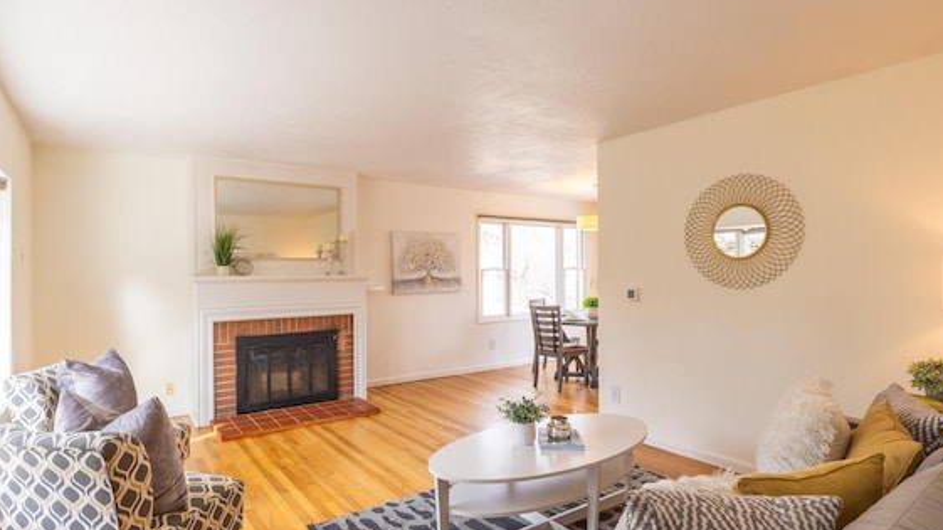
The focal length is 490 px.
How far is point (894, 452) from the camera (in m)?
1.533
